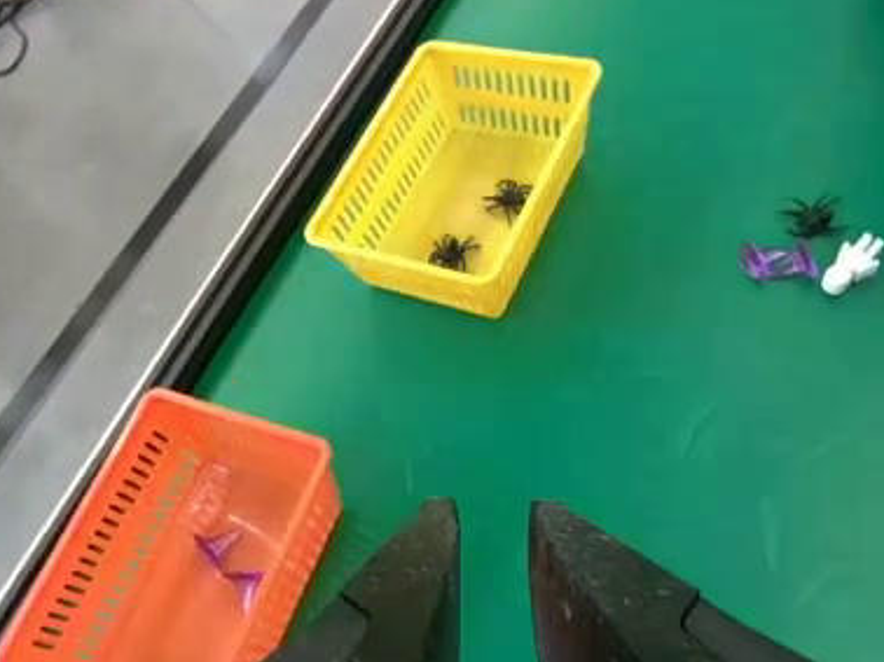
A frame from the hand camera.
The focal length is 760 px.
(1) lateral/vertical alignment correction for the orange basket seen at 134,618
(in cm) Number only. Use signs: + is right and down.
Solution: [-16.0, 18.1]
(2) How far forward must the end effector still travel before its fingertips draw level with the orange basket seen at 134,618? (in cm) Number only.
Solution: 22.7
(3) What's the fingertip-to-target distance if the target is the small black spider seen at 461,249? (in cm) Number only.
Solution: 34.5
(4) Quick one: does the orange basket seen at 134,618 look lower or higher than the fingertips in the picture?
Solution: lower
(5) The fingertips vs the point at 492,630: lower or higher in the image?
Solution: higher
